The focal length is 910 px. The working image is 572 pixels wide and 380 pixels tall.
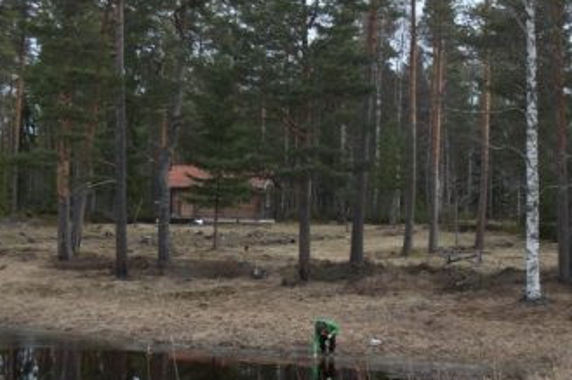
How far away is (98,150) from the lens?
1247 inches

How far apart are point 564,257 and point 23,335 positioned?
13563mm

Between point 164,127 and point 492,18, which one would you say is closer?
point 492,18

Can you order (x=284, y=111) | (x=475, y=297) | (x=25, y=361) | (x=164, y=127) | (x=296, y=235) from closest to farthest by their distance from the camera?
(x=25, y=361), (x=475, y=297), (x=284, y=111), (x=164, y=127), (x=296, y=235)

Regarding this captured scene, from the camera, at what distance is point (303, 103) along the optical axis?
2574 centimetres

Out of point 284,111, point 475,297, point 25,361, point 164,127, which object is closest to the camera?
point 25,361

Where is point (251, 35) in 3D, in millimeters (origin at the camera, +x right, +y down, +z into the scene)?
(-986, -4351, 25287)

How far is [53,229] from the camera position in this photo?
155 ft

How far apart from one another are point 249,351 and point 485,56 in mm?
13747

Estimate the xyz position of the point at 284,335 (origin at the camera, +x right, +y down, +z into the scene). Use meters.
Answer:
(-0.06, 3.06, 19.44)

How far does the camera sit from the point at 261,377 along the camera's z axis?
16.1 m

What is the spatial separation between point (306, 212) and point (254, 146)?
2.46m

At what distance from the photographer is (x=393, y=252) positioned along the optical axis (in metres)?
36.1

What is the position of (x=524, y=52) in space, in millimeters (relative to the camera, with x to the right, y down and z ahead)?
(6013, -3500, 23258)

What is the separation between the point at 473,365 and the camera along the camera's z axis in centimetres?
1656

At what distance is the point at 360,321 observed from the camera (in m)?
20.4

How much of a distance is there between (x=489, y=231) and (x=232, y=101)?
2441 centimetres

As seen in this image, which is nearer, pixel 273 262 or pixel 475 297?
pixel 475 297

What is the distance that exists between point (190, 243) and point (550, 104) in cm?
2151

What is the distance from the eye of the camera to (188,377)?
16.1m

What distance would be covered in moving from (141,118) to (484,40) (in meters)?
13.0

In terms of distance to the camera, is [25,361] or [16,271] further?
[16,271]

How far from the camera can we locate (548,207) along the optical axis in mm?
50186
